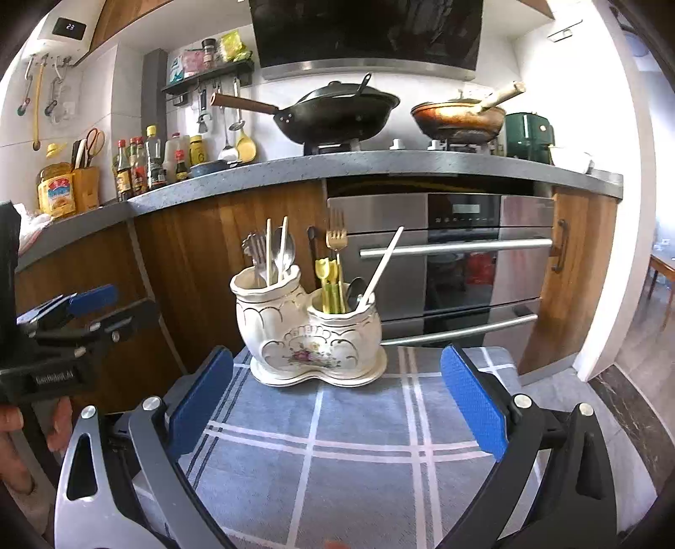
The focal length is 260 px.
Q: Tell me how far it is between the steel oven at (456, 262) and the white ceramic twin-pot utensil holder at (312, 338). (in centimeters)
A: 41.0 centimeters
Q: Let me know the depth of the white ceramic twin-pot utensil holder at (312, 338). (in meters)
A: 0.289 meters
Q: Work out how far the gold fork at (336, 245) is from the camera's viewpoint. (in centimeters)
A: 35.2 centimeters
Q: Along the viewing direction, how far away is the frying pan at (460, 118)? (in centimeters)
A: 57.3 centimeters
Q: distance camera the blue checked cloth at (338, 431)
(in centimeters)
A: 26.1 centimeters
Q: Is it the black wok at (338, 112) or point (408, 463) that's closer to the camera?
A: point (408, 463)
